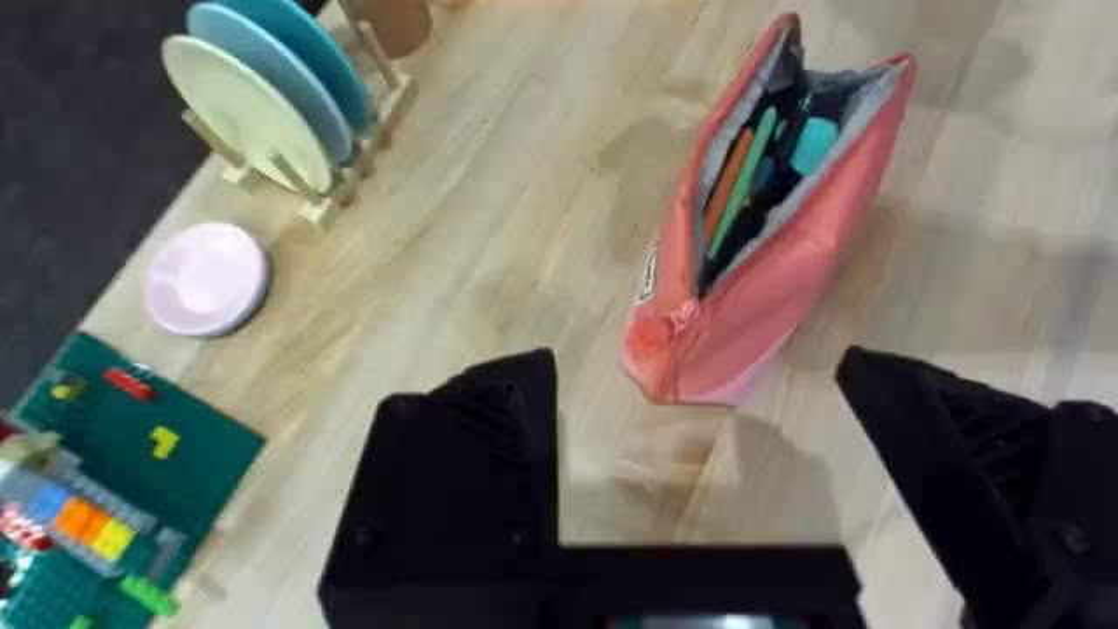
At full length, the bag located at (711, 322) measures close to 21.9 centimetres.
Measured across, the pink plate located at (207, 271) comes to 8.3 centimetres.
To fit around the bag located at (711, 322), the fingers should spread 8.9 centimetres.
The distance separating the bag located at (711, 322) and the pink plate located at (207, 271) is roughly 33.1 centimetres.
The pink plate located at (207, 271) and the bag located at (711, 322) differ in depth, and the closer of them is the bag.
